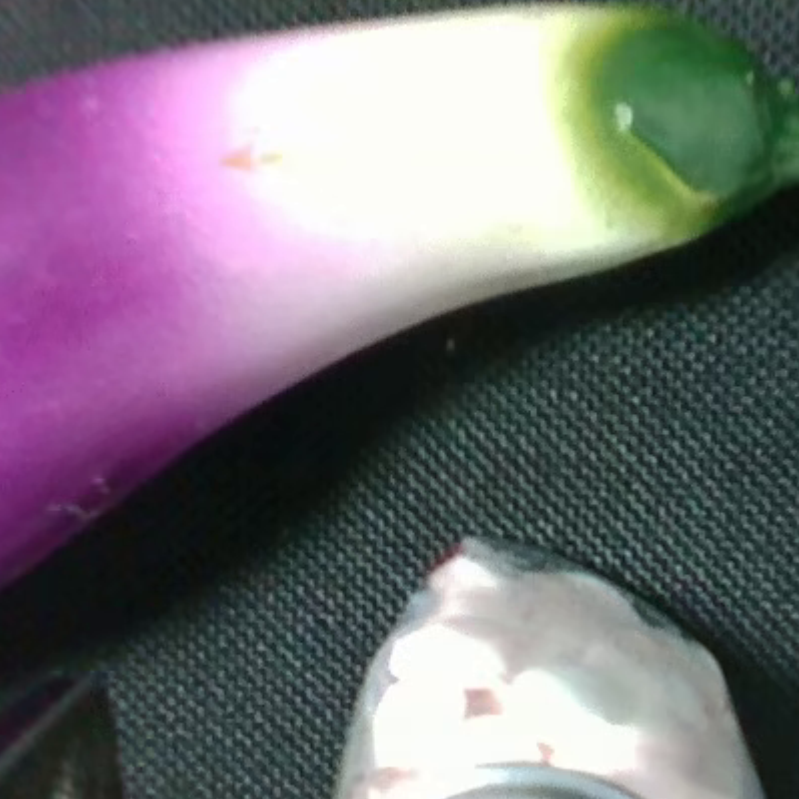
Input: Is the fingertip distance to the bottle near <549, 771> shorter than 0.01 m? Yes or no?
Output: no
